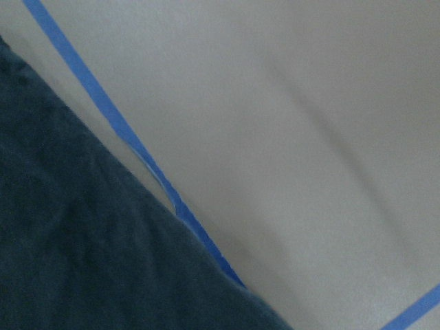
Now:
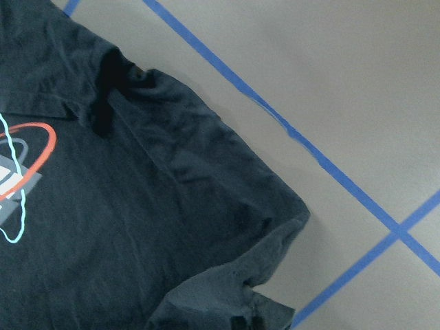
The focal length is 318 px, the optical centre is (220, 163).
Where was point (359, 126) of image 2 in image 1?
[279, 222]
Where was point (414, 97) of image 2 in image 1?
[355, 197]
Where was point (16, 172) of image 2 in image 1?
out of view
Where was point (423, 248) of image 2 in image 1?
out of view
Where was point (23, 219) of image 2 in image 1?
out of view
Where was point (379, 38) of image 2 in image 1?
[321, 109]
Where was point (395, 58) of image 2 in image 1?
[337, 140]
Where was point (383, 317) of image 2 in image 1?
out of view
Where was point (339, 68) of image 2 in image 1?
[264, 136]
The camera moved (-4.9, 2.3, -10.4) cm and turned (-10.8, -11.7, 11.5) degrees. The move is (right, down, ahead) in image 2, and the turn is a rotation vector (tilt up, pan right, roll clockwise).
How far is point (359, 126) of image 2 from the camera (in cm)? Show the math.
In image 1: (279, 222)
Lens distortion: small
Corrected for the turn = (279, 222) rotated by (10.8, 11.7, -11.5) degrees = (354, 143)
Disparity in y = 143 - 126 = 17 px
Pixels from centre = 143 - 163 = -20 px
Depth = (focal length · move down - pixels from centre · move ahead) / disparity = (318 · 2.3 - (-20) · (-10.4)) / 17 = (731.4 - 208) / 17 = 523.4 / 17 = 30.8 cm
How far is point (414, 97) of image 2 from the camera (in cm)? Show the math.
In image 1: (355, 197)
Lens distortion: small
Corrected for the turn = (355, 197) rotated by (10.8, 11.7, -11.5) degrees = (440, 99)
Disparity in x = 440 - 414 = 26 px
Pixels from centre = 440 - 220 = 220 px
Depth = (focal length · move right - pixels from centre · move ahead) / disparity = (318 · (-4.9) - 220 · (-10.4)) / 26 = (-1558.2 - (-2288)) / 26 = 729.8 / 26 = 28.1 cm
